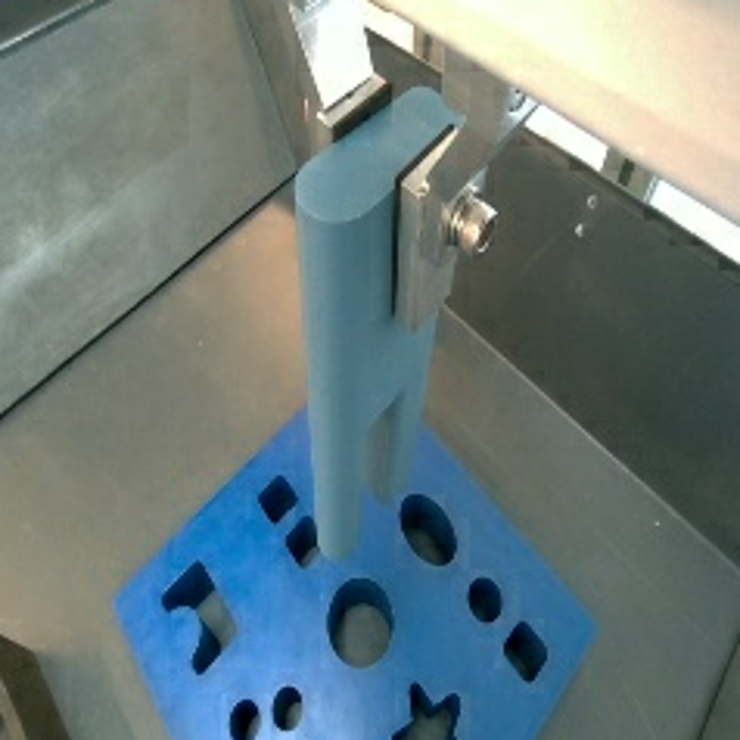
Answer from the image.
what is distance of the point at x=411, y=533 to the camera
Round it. 38 cm
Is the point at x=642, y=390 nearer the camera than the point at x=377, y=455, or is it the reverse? the point at x=377, y=455
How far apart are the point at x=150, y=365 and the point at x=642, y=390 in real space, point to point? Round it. 43 cm
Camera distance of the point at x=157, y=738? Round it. 33 cm
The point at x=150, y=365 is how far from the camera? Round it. 46 cm
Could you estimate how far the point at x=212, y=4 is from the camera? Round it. 49 cm
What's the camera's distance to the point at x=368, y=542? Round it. 34 cm
